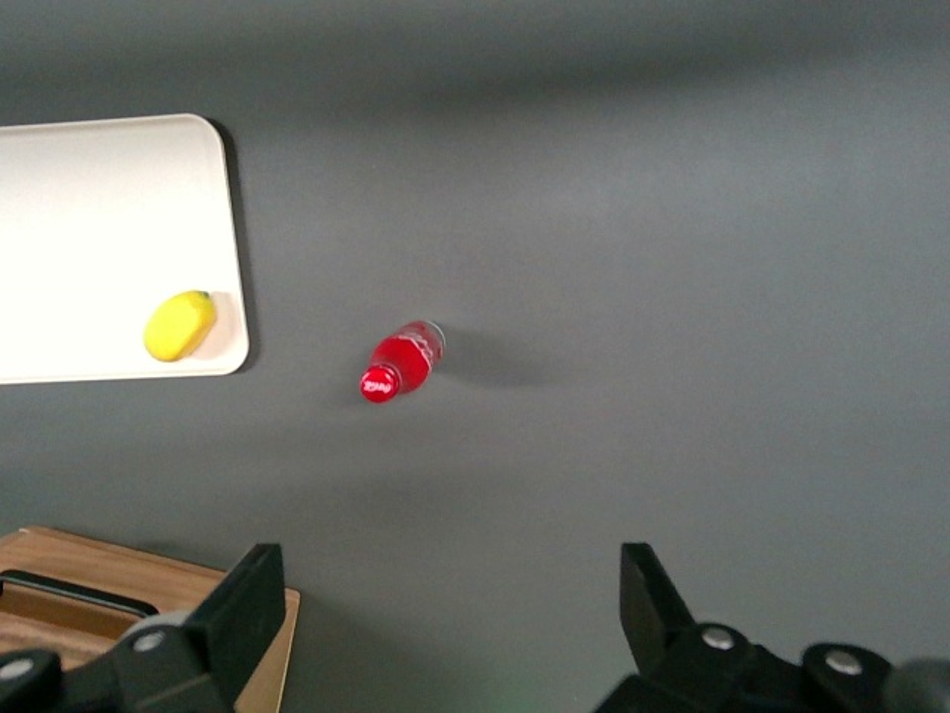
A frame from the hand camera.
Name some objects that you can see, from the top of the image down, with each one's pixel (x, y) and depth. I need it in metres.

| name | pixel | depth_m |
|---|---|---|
| white tray | [101, 222] | 0.602 |
| yellow mango | [183, 321] | 0.573 |
| red bottle | [400, 364] | 0.464 |
| brown wooden box | [79, 633] | 0.536 |

